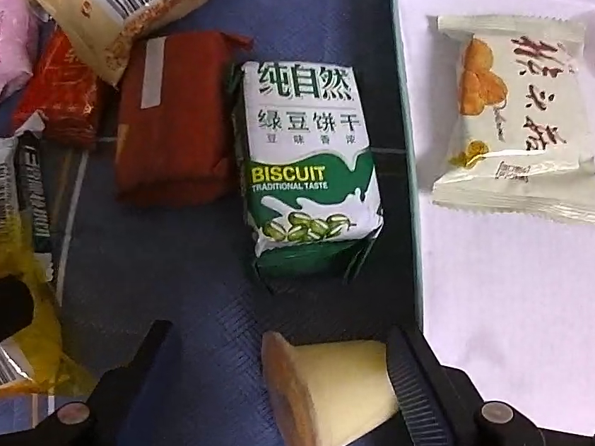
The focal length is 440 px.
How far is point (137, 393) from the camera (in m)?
0.085
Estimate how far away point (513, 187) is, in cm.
13.4
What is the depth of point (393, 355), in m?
0.109
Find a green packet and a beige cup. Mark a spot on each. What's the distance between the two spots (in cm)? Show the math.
Green packet: pixel (306, 164), depth ≈ 13.0 cm
Beige cup: pixel (329, 394), depth ≈ 11.0 cm
Gap in the image plane ≈ 6.4 cm
Depth gap = 13.0 − 11.0 = 2.0 cm
Total distance = √(gap in the image plane² + depth gap²) = √(6.4² + 2.0²) = 6.7 cm
